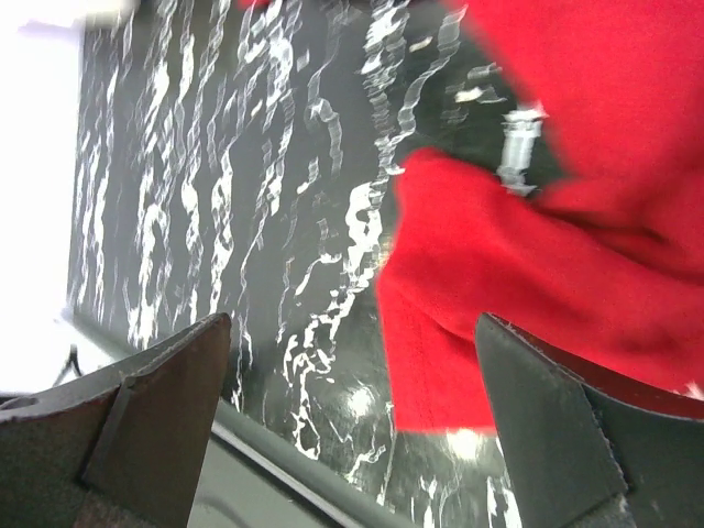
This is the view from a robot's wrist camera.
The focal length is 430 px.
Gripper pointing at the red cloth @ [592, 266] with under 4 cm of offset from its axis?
no
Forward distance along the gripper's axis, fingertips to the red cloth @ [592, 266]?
about 1.0 in
